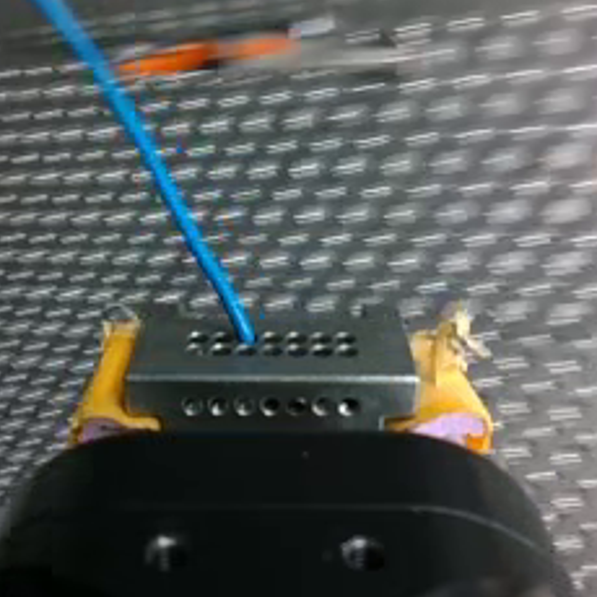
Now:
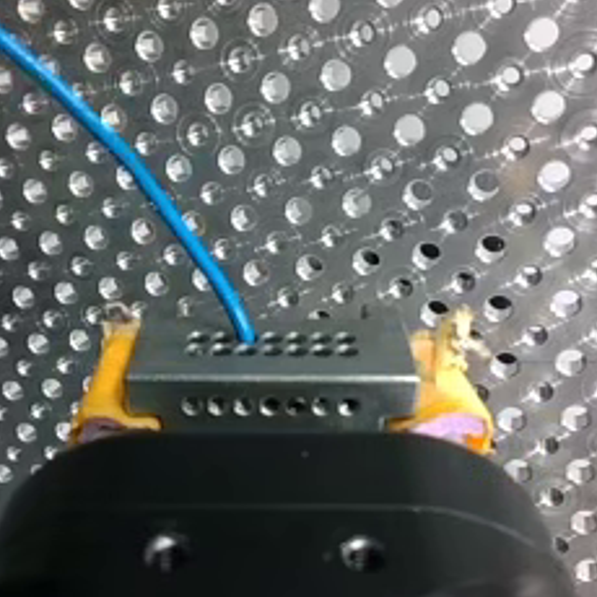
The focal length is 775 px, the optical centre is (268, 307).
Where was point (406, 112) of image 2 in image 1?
[559, 486]
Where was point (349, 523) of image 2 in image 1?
on the gripper
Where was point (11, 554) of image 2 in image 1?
on the gripper
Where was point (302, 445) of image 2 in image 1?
on the gripper
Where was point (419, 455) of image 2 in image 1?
on the gripper
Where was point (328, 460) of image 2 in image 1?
on the gripper
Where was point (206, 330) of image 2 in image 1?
on the gripper
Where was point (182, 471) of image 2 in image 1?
on the gripper
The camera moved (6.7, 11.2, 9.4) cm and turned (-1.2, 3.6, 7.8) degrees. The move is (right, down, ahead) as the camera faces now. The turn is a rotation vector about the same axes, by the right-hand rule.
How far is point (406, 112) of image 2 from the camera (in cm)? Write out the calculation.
Match in image 1: (559, 486)
Lens distortion: small
With the camera's turn undone = (559, 486) rotated by (1.2, -3.6, -7.8) degrees = (523, 429)
Disparity in y = 429 − 112 = 317 px
Pixels from centre = 429 − 307 = 122 px
Depth = (focal length × move down − pixels from centre × move ahead) ÷ disparity = (775 × 11.2 − 122 × 9.4) ÷ 317 = (8680 − 1146.8) ÷ 317 = 7533.2 ÷ 317 = 23.8 cm
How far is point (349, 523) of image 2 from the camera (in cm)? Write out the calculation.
Match in image 1: it moves with the camera, so can't triangulate
Depth by eye ≈ 7.7 cm
